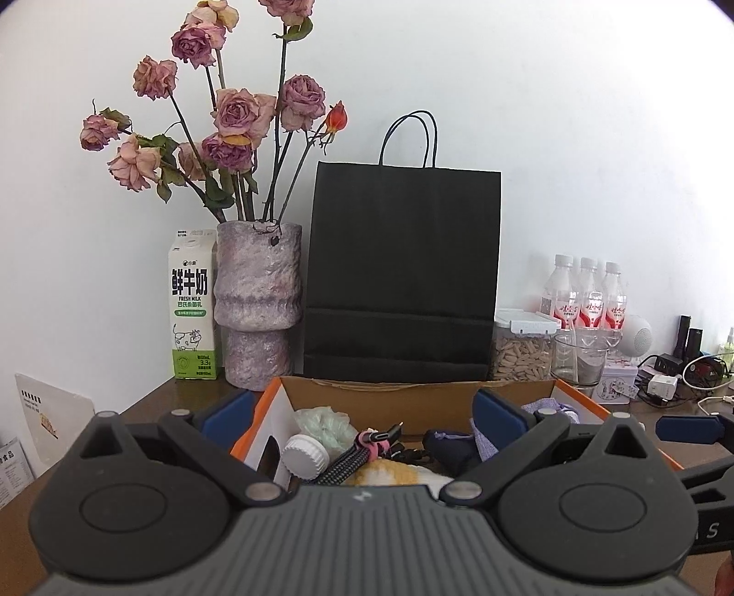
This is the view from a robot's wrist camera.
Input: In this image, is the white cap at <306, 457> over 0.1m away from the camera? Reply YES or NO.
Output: YES
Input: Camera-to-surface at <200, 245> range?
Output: 0.467m
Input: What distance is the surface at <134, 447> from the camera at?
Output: 0.065m
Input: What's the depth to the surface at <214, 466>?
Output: 0.065m
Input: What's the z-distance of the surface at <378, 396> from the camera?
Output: 0.353m
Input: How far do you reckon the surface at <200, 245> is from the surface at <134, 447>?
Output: 0.462m
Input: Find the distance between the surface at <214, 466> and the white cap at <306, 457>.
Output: 0.212m
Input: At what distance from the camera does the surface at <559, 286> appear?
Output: 0.504m
